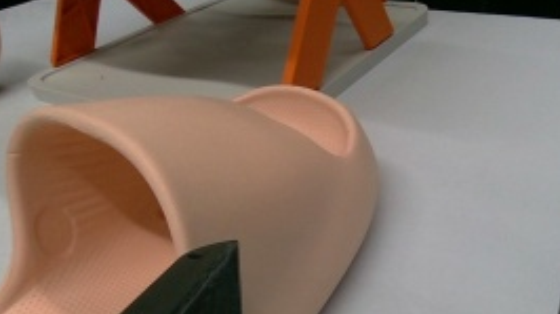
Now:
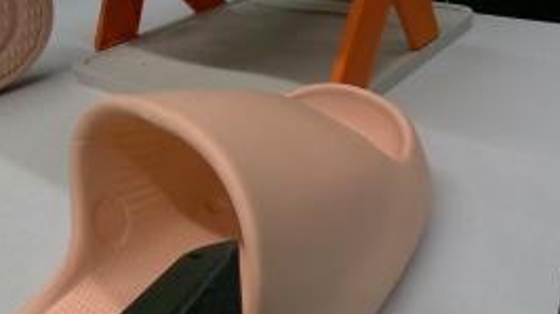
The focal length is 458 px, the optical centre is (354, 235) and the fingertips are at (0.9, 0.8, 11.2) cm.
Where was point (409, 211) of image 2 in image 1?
[352, 205]
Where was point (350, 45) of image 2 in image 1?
[300, 46]
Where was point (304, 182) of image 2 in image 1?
[236, 182]
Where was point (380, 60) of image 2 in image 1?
[333, 60]
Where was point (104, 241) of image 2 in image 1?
[48, 252]
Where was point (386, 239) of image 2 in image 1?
[328, 232]
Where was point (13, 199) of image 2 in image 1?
out of view
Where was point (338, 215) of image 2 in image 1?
[275, 213]
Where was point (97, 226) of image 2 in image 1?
[40, 238]
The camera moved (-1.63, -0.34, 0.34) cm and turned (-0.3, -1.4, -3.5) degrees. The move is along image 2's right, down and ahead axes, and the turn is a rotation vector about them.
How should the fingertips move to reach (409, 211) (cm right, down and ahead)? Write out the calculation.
In image 1: (352, 205)
Lens distortion: small
With the camera's turn undone = (352, 205) rotated by (0.3, 1.4, 3.5) degrees = (365, 203)
Shift in x = 365 − 409 = -44 px
Pixels from centre = 365 − 354 = 11 px
Depth = (focal length × move right − pixels from centre × move ahead) / shift = (458 × (-1.63) − 11 × 0.34) / (-44) = (-746.54 − 3.74) / (-44) = -750.28 / (-44) = 17.1 cm
Right of the camera = (x − centre x) × depth / focal length = (409 − 354) × 17.1 / 458 = 2.1 cm
Down from the camera = (y − centre y) × depth / focal length = (211 − 235) × 17.1 / 458 = -0.9 cm
Offset = (right, down, depth) − fingertips = (2.1, -0.9, 17.1) − (0.9, 0.8, 11.2) = (1.2, -1.7, 5.9) cm
Would the fingertips close on that exact spot? no
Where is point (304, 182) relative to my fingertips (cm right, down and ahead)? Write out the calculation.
In image 1: (236, 182)
Lens distortion: small
With the camera's turn undone = (236, 182) rotated by (0.3, 1.4, 3.5) degrees = (251, 173)
Shift in x = 251 − 304 = -53 px
Pixels from centre = 251 − 354 = -103 px
Depth = (focal length × move right − pixels from centre × move ahead) / shift = (458 × (-1.63) − (-103) × 0.34) / (-53) = (-746.54 − (-35.02)) / (-53) = -711.52 / (-53) = 13.4 cm
Right of the camera = (x − centre x) × depth / focal length = (304 − 354) × 13.4 / 458 = -1.5 cm
Down from the camera = (y − centre y) × depth / focal length = (182 − 235) × 13.4 / 458 = -1.6 cm
Offset = (right, down, depth) − fingertips = (-1.5, -1.6, 13.4) − (0.9, 0.8, 11.2) = (-2.4, -2.4, 2.2) cm
Would the fingertips close on that exact spot? no
